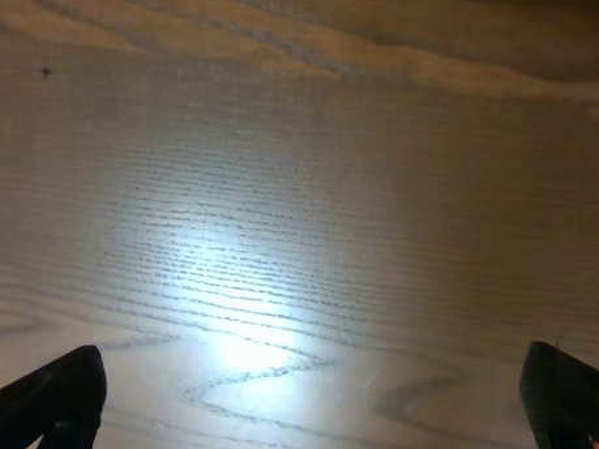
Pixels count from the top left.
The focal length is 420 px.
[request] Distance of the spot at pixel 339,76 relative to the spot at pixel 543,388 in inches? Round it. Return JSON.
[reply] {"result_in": 7}
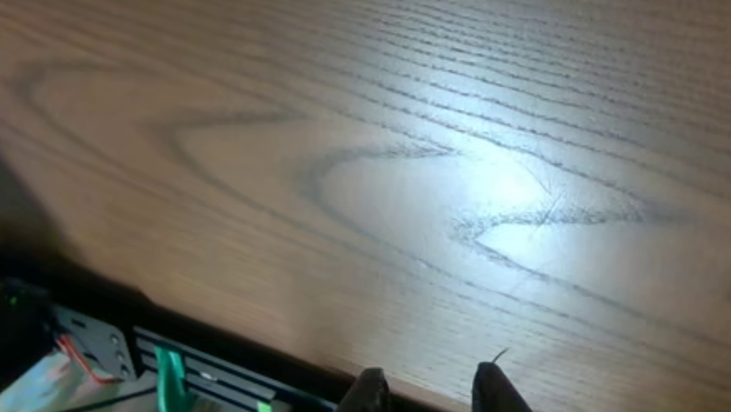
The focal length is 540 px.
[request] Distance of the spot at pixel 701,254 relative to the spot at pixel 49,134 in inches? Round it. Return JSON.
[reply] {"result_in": 16}
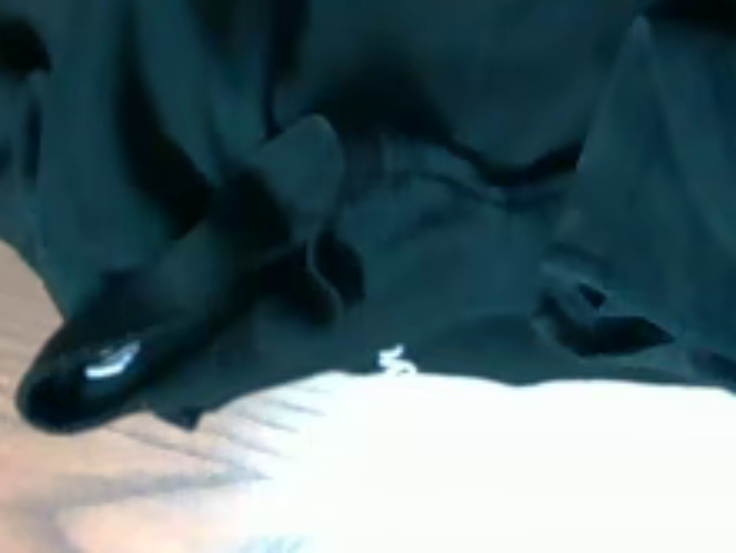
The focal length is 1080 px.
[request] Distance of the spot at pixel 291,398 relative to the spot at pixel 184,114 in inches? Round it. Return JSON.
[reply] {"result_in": 4}
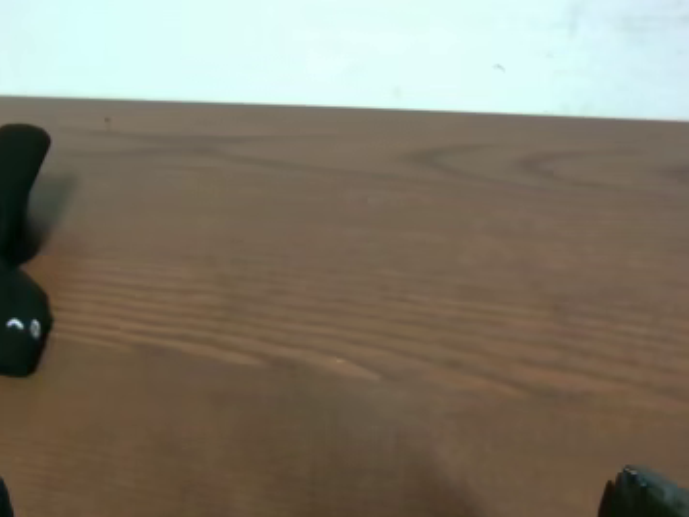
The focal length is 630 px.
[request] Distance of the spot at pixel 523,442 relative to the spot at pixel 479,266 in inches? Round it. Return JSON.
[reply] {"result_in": 5}
